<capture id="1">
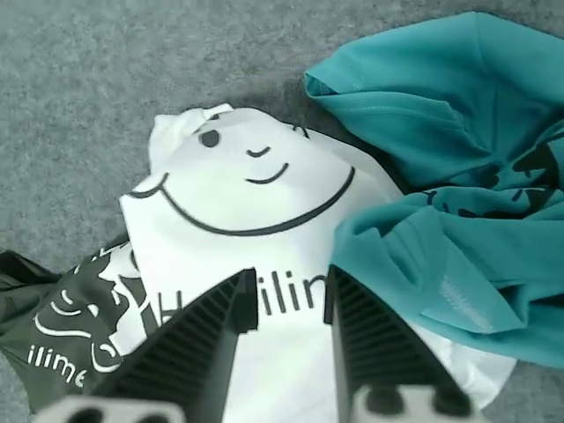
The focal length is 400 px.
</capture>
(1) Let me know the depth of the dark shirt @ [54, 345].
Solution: 0.280m.
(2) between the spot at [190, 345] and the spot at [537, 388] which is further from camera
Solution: The spot at [537, 388].
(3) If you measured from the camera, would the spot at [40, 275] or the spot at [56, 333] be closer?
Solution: The spot at [56, 333].
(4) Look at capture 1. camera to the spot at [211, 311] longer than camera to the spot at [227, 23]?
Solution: No.
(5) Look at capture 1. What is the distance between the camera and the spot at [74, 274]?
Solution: 0.269m.
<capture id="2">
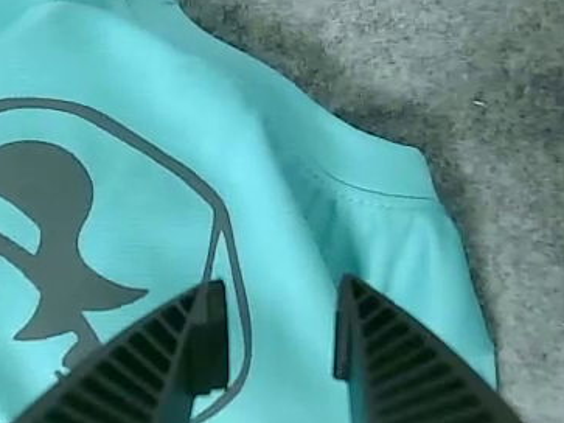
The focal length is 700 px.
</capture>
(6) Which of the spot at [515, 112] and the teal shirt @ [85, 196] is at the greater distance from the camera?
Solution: The spot at [515, 112].
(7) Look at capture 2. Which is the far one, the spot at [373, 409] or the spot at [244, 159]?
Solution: The spot at [244, 159].
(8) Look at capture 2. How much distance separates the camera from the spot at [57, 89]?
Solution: 0.201m.
